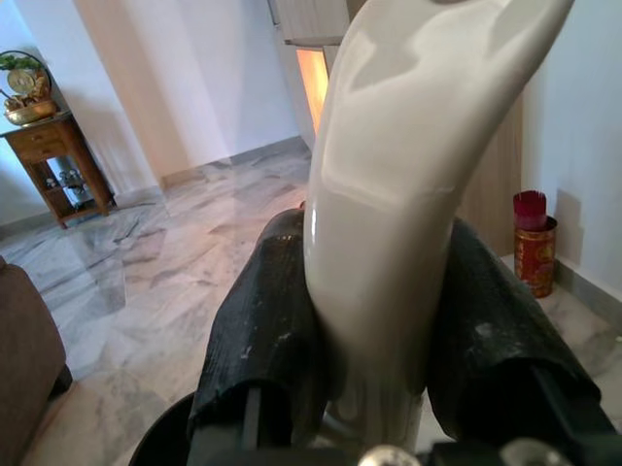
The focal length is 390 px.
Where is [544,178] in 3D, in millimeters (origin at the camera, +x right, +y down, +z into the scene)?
(628, -134, 1058)

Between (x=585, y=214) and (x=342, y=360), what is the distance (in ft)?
3.659

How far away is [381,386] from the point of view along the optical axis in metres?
0.065

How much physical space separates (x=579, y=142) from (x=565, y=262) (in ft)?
1.116

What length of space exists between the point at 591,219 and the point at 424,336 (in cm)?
110.3

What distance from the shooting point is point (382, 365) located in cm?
6.3

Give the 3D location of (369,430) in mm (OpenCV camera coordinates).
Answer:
(10, 36, 70)

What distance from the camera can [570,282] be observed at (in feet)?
3.490

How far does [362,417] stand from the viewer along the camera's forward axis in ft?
0.226

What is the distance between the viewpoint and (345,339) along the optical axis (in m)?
0.063

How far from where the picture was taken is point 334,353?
66 mm

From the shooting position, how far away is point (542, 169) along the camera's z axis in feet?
3.463

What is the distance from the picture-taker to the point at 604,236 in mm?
920

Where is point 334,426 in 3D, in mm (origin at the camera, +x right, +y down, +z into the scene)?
(4, 36, 71)

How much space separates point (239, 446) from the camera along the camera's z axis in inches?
2.99
